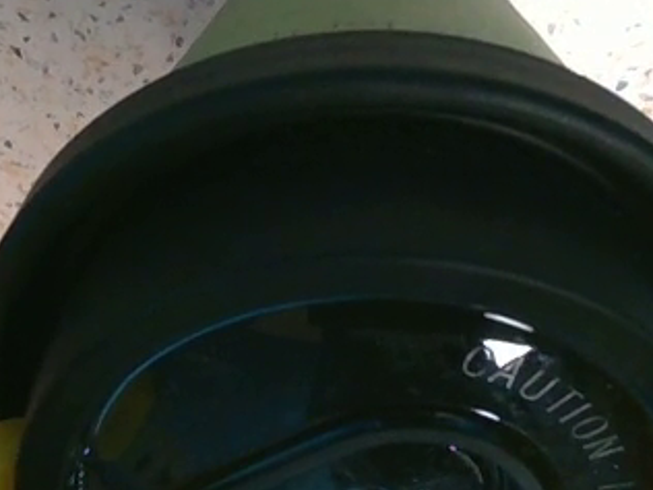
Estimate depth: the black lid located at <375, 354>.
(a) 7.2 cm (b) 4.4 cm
(a) 7.2 cm
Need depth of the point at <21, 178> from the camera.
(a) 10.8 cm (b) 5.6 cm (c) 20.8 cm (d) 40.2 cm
(c) 20.8 cm
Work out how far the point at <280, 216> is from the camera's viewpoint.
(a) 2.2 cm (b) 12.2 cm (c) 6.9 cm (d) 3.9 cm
(c) 6.9 cm
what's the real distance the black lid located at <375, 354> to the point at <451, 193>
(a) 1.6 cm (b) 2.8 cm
(a) 1.6 cm
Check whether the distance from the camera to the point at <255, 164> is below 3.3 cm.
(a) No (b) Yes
(a) No
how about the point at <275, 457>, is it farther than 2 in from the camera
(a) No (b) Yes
(b) Yes
